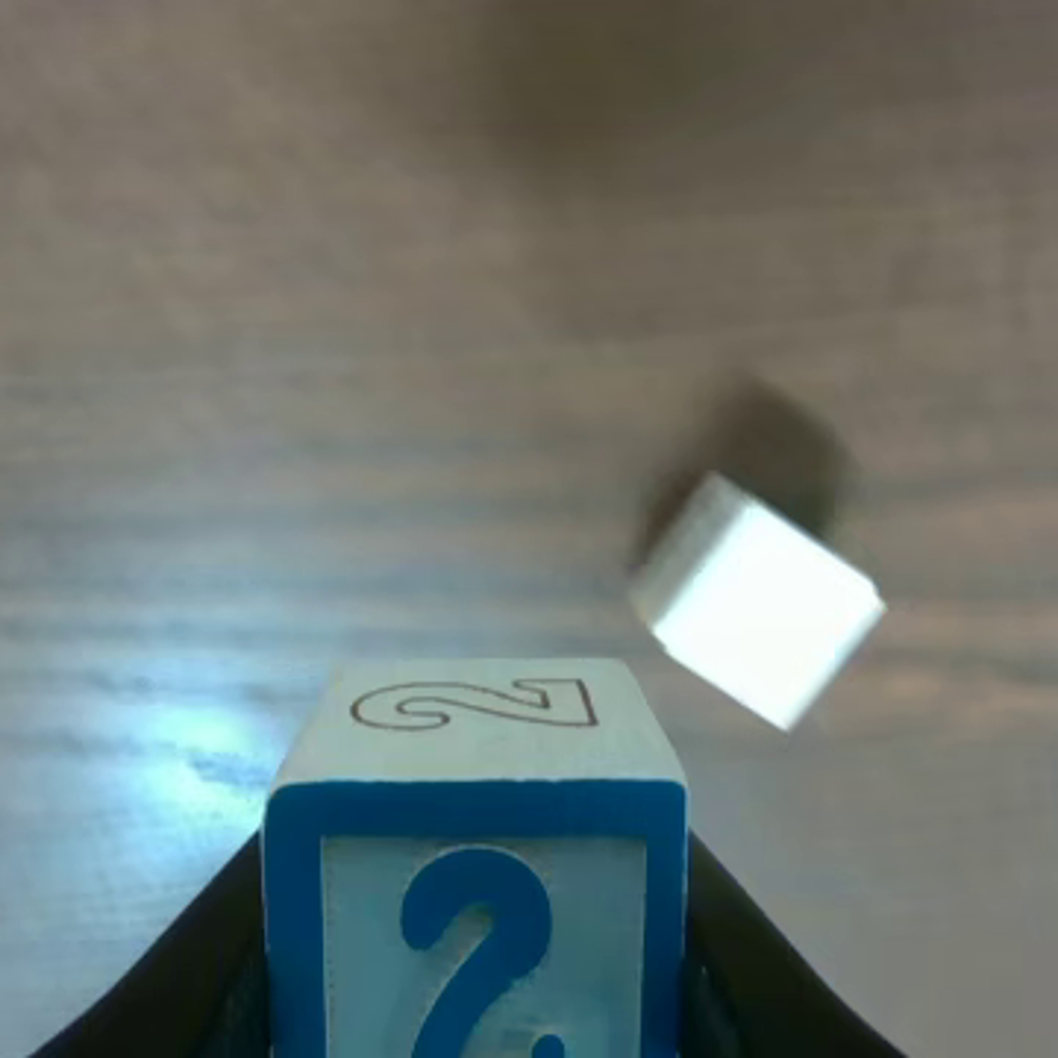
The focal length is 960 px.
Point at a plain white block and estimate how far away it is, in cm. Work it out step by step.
Position in the image: (756, 603)
Opposite edges: (701, 673), (803, 533)
Span in pixels = √((803 - 701)² + (673 - 533)²) = 173 px
Actual span ≈ 3.0 cm
Distance = focal length · actual span / span in pixels = 960 · 3.0 / 173 = 16.6 cm
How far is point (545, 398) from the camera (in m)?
0.19
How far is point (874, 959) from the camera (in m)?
0.22
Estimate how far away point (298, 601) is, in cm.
20.0
